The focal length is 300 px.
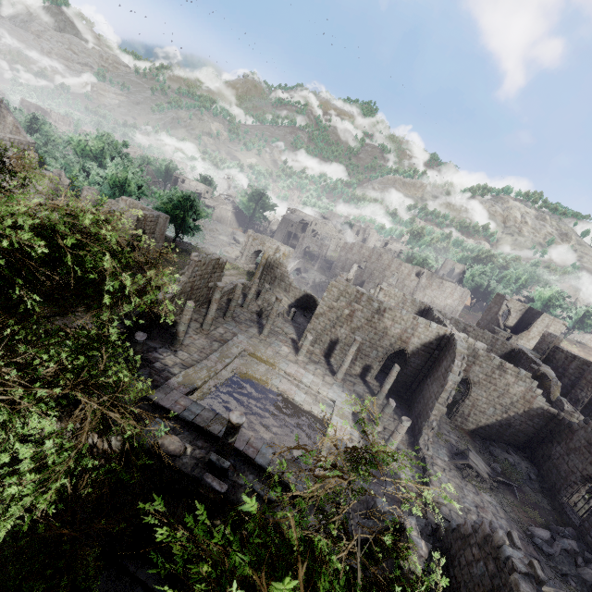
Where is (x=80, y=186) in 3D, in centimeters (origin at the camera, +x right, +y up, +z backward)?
(-2913, 1485, -4009)

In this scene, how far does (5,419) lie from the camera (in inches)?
165

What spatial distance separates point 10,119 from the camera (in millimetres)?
36250

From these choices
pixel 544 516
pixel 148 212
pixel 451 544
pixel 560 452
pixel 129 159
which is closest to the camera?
pixel 451 544

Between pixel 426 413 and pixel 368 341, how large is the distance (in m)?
7.06

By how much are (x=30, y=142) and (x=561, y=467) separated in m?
61.4

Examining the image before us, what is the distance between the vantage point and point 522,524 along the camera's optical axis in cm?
1688

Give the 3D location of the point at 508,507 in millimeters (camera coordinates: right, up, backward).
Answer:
(12764, -12708, -17797)

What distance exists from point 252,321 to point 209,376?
33.9 feet

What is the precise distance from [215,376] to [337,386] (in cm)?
941

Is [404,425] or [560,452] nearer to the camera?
[404,425]

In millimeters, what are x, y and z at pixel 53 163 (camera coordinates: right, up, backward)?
(-33043, 18064, -40281)

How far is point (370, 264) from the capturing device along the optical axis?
72062 mm

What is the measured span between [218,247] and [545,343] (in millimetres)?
61447

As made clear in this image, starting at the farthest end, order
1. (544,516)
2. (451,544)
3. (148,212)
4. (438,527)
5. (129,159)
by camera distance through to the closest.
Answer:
(129,159) → (148,212) → (544,516) → (438,527) → (451,544)

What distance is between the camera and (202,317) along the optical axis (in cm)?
2380

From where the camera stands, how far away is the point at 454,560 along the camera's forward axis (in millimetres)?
11500

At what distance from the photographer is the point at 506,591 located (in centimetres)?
898

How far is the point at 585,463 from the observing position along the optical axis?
1869 cm

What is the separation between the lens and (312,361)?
24.9m

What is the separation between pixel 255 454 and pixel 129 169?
40870 millimetres

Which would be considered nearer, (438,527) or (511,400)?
(438,527)

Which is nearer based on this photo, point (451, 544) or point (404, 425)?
point (451, 544)
